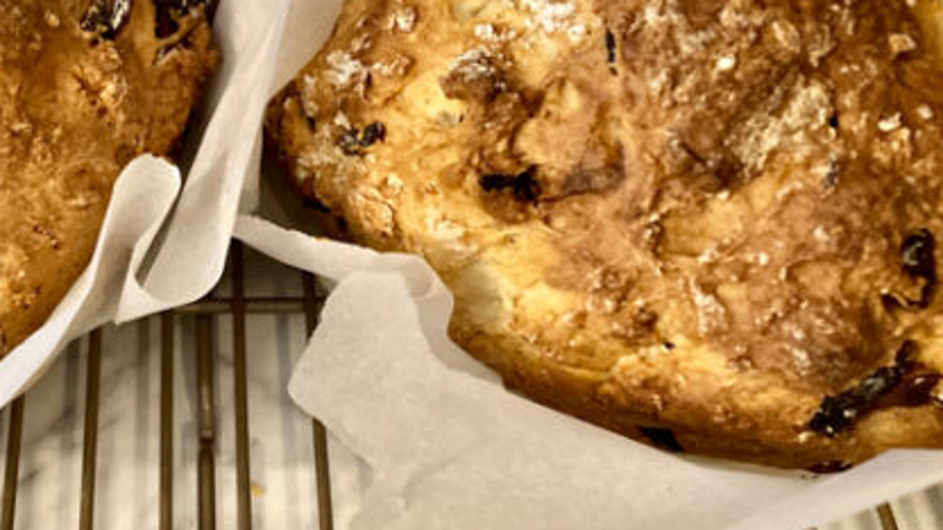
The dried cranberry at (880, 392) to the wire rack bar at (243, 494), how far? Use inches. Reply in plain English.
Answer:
Between the dried cranberry at (880, 392) and the wire rack bar at (243, 494), the distance is 4.9 inches.
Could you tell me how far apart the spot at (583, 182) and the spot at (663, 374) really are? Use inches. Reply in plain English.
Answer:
The distance separating the spot at (583, 182) and the spot at (663, 374) is roughly 1.6 inches.
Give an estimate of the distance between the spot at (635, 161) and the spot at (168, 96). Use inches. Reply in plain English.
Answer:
The straight-line distance between the spot at (635, 161) and the spot at (168, 96) is 3.7 inches.
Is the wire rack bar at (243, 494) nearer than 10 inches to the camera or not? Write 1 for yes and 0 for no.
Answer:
0
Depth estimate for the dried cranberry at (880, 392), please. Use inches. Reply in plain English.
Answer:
The dried cranberry at (880, 392) lies at roughly 14.4 inches from the camera.
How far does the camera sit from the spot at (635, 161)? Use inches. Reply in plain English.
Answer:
The spot at (635, 161) appears at a camera distance of 14.1 inches.
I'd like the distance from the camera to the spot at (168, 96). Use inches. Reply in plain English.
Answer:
Measured from the camera, the spot at (168, 96) is 15.6 inches away.
